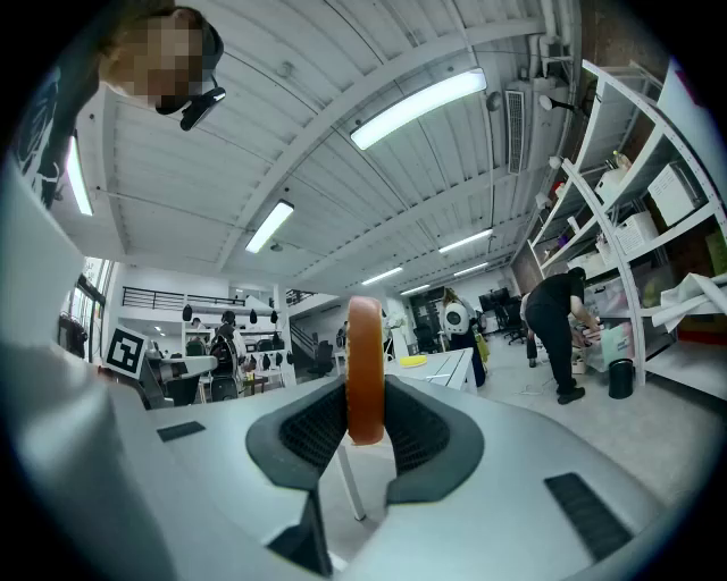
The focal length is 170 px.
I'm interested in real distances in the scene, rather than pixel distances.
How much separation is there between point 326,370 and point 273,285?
101.11 inches

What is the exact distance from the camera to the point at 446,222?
3.273 meters

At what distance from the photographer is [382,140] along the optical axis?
152.7 cm

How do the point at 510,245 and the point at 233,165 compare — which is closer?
the point at 233,165

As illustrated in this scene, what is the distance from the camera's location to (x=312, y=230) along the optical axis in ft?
9.330

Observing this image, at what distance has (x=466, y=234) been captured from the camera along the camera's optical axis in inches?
149.30

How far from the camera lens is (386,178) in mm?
2066

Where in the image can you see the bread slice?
(364, 364)

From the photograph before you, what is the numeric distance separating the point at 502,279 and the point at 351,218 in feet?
16.554

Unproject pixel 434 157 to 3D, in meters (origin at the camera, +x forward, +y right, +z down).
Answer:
(1.785, 0.861, -1.728)

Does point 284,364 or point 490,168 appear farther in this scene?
point 284,364

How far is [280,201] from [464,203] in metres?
3.023

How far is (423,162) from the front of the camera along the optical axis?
186.5 cm

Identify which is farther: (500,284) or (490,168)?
(500,284)

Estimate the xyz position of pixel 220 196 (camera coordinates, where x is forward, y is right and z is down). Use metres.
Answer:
(1.649, -1.898, -1.229)

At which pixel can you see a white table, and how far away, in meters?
(454, 369), 0.657 meters

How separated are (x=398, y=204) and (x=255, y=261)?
3.099 metres

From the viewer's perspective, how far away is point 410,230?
3372 millimetres

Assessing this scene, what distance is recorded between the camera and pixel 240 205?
1.900m
